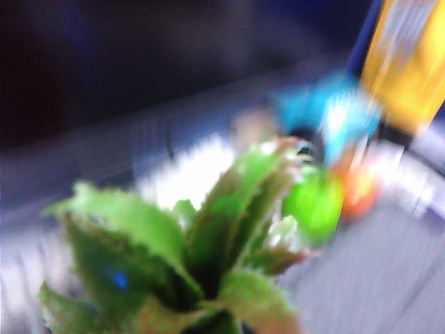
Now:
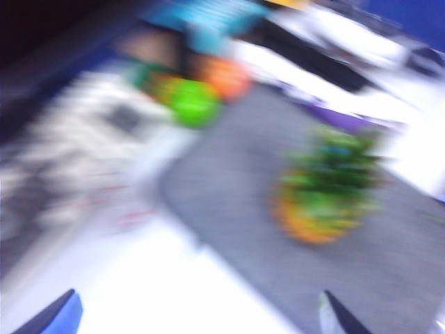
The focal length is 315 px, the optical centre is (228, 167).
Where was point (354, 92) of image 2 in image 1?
out of view
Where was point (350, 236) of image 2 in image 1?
out of view
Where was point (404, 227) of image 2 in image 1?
out of view
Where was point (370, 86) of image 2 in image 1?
out of view
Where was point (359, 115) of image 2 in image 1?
out of view
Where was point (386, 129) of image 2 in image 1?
out of view
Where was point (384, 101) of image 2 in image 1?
out of view
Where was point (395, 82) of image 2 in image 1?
out of view
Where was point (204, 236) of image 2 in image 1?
out of view
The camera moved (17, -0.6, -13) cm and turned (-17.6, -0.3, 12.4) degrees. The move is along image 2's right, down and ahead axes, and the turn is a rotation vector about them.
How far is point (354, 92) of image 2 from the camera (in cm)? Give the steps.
Same point in image 1: out of view, so can't triangulate
Depth ≈ 55.3 cm
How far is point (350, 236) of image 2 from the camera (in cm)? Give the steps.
Same point in image 1: out of view, so can't triangulate
Depth ≈ 44.0 cm
